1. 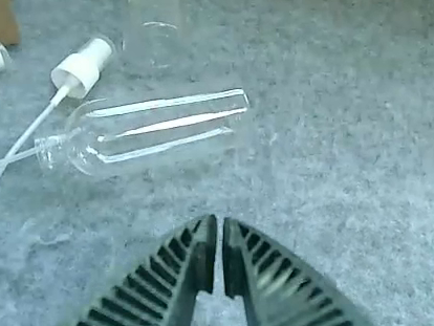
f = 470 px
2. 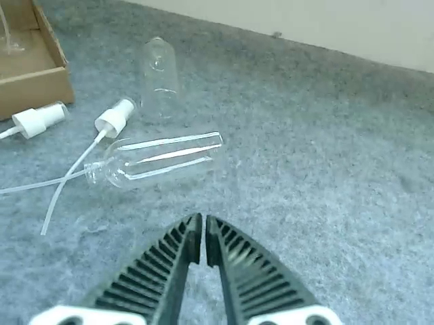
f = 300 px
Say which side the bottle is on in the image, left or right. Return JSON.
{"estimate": "left"}
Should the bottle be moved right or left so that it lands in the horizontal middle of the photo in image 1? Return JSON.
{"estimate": "right"}
